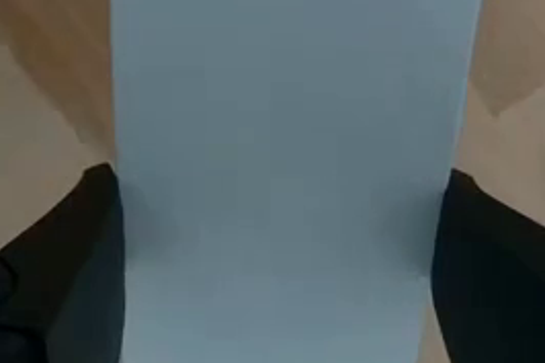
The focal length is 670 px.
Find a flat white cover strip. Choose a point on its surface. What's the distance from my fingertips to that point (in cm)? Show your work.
Where the fingertips would meet: at (270, 202), depth ≈ 10.9 cm
Flat white cover strip: at (308, 25), depth ≈ 9.3 cm
Forward = object depth − fingertip depth = 9.3 − 10.9 = -1.6 cm
Right of the fingertips ≈ 0.4 cm
Down from the fingertips ≈ -2.7 cm
Total distance = √(forward² + right² + down²) = √((-1.6)² + 0.4² + (-2.7)²) = 3.2 cm
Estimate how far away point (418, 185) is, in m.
0.100
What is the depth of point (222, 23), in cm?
9.2
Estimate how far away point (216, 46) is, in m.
0.094
